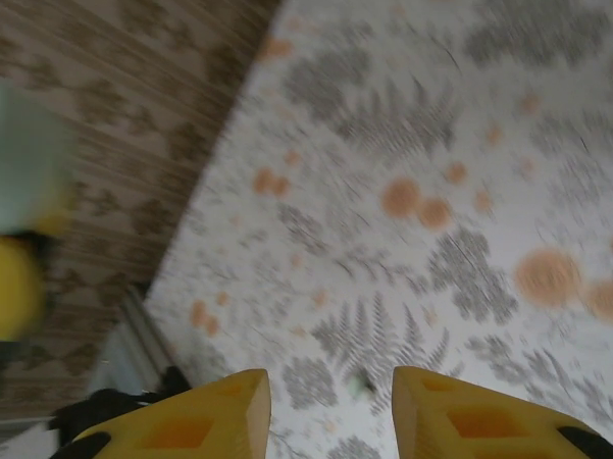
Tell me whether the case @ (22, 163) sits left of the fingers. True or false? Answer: True
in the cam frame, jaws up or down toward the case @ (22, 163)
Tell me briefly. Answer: Direction: up.
